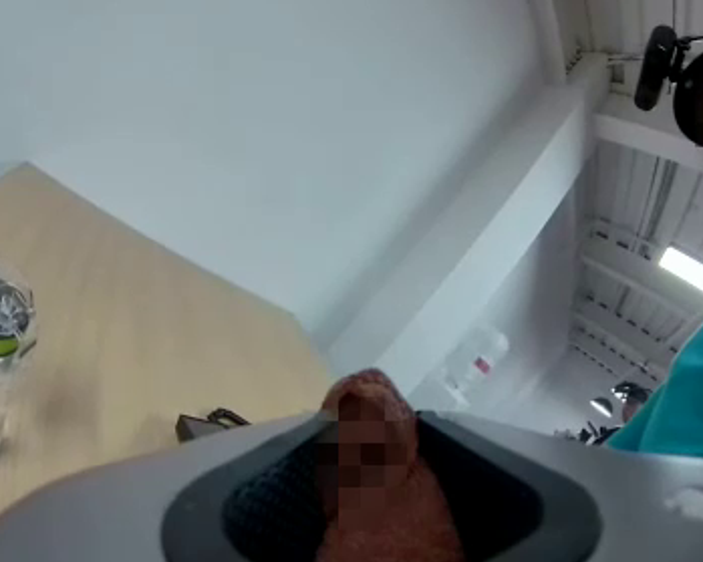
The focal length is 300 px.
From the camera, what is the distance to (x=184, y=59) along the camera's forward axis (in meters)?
0.581

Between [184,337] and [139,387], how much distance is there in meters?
0.183

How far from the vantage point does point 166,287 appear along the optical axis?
2.075ft

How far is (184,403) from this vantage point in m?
0.404

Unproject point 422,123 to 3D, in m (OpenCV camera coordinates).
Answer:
(0.261, -0.587, 1.037)

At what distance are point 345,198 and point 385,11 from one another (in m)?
0.632

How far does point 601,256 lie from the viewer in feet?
8.722

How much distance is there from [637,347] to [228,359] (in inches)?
197.96

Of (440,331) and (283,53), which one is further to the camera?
(440,331)

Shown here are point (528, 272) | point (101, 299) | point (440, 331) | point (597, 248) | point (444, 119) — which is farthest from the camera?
point (597, 248)

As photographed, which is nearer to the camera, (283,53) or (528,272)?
(283,53)

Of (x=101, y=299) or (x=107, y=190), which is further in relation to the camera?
(x=107, y=190)

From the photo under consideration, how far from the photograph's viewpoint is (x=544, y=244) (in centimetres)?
223.6

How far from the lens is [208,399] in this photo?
45.0 centimetres

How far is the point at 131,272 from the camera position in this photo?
1.855ft

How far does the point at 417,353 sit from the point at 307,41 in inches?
50.44

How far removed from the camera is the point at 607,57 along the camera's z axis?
1104 millimetres

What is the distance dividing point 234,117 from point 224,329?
1.800 ft

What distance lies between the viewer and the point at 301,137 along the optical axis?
85.0 centimetres

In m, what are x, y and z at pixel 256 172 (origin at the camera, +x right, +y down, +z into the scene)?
(-0.277, -0.315, 0.837)

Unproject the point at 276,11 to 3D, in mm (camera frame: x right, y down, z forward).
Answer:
(-200, -696, 616)

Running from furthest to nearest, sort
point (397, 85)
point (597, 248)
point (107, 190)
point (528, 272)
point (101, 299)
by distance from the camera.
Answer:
point (597, 248), point (528, 272), point (397, 85), point (107, 190), point (101, 299)

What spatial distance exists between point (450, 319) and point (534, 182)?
2.487 feet
